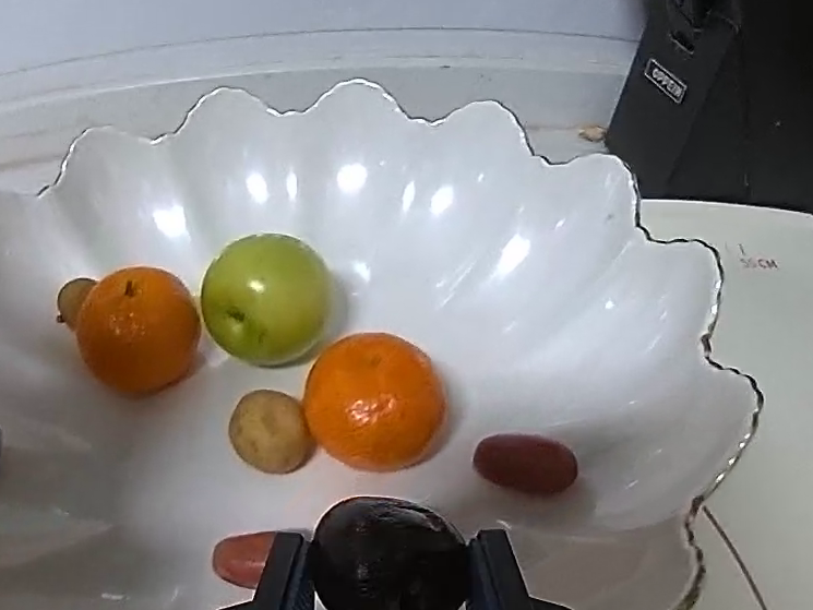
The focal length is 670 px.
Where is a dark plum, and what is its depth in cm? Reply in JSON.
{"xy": [391, 569], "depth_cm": 11.1}
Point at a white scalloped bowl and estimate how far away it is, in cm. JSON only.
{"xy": [598, 279], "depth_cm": 24.2}
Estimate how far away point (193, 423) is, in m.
0.237
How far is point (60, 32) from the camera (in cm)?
34.6
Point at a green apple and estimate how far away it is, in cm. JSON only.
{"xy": [267, 299], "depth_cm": 22.6}
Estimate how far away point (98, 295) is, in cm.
22.8
